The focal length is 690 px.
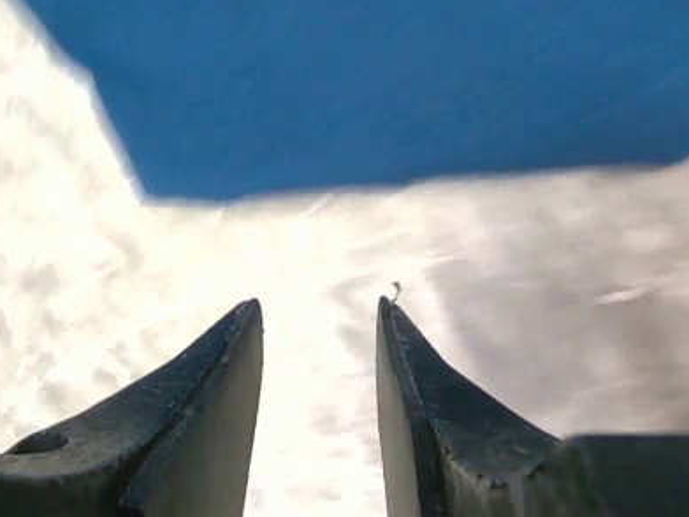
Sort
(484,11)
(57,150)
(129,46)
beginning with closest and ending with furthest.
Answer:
(484,11), (129,46), (57,150)

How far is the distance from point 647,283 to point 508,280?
4.0 cm

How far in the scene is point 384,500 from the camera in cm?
26.3

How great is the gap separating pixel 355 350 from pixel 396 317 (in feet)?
0.332

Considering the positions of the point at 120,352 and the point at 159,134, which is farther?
the point at 120,352

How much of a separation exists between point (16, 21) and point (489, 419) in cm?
18.8

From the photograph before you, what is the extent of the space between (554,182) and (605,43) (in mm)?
41

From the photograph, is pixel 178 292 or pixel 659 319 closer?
pixel 659 319

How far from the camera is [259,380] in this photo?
15.5 cm

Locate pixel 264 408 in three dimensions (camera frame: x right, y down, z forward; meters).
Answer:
(-0.029, 0.054, 0.253)

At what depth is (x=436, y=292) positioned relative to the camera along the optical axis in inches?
8.63

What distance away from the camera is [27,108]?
0.215 meters

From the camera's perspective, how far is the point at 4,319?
0.842 ft

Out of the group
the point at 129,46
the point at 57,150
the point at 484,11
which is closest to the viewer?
the point at 484,11

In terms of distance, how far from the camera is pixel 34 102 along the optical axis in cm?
21.4

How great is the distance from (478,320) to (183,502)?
149 mm

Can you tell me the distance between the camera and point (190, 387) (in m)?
0.097

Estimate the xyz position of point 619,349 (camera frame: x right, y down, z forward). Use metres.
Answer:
(0.086, 0.028, 0.216)

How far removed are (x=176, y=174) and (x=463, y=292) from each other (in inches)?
3.79

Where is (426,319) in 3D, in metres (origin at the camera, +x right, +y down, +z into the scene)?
(0.026, 0.019, 0.224)

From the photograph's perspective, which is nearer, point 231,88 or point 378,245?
point 231,88

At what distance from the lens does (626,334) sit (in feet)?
0.701

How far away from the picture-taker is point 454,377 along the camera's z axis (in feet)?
0.334
